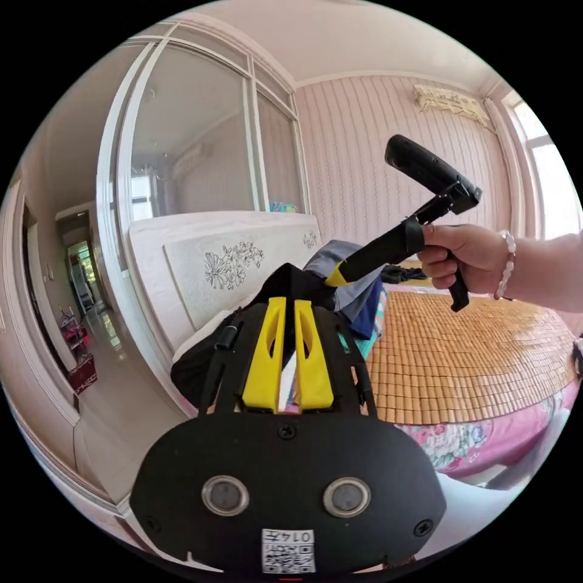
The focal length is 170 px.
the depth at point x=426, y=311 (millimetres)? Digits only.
711
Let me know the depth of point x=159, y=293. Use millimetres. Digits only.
447
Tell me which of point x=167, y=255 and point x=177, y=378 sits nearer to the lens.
point x=177, y=378
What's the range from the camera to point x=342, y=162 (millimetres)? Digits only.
1558
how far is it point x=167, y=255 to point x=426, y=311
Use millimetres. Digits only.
1148
